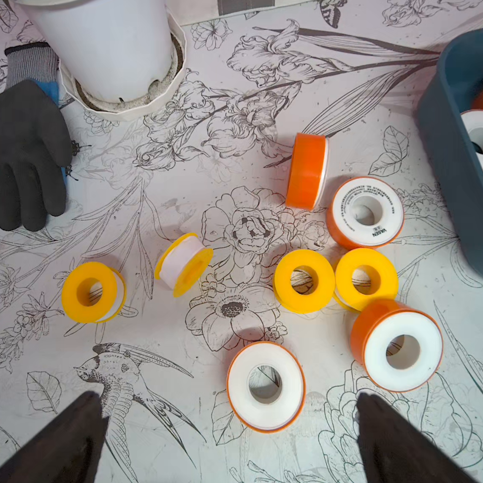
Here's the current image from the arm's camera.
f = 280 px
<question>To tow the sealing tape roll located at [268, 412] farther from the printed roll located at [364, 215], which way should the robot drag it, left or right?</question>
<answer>Left</answer>
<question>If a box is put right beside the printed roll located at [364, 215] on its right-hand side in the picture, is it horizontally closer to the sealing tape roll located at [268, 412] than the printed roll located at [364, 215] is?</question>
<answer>No</answer>
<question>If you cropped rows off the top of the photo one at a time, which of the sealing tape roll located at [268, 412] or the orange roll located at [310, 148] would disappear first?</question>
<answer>The orange roll</answer>
